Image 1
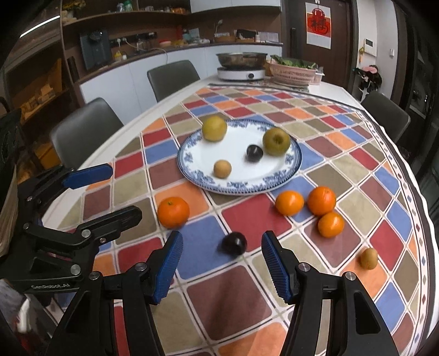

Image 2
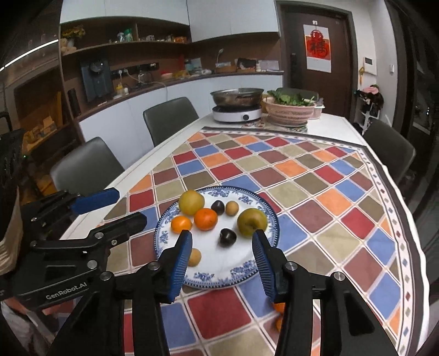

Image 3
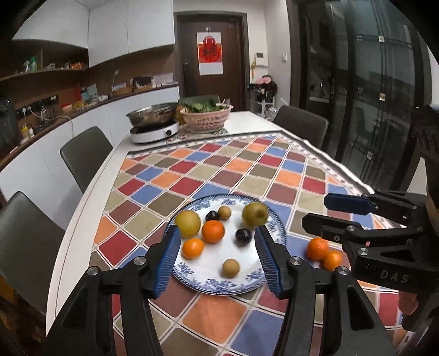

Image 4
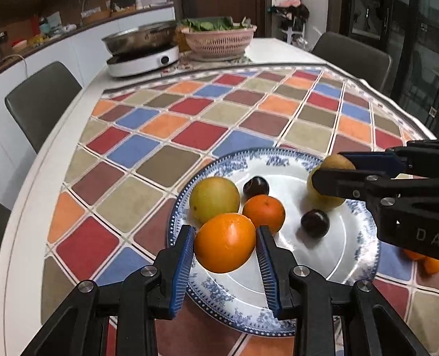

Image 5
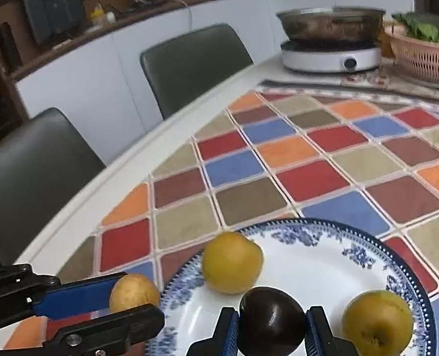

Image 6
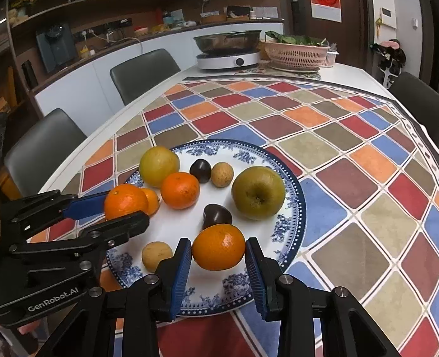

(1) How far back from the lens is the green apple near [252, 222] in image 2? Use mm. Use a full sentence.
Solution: Looking through the camera, the green apple near [252, 222] in image 2 is about 246 mm away.
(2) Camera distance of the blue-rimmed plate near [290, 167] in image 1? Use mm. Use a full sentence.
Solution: The distance between the lens and the blue-rimmed plate near [290, 167] in image 1 is 246 mm.
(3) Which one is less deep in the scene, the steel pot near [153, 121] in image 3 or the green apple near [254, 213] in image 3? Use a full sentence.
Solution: The steel pot near [153, 121] in image 3 and the green apple near [254, 213] in image 3 differ in depth, and the closer of them is the green apple.
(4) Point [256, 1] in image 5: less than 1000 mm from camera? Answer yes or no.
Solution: no
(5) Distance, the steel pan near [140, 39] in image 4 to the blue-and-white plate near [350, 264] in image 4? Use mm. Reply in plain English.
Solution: Straight-line distance, the steel pan near [140, 39] in image 4 to the blue-and-white plate near [350, 264] in image 4: 672 mm.
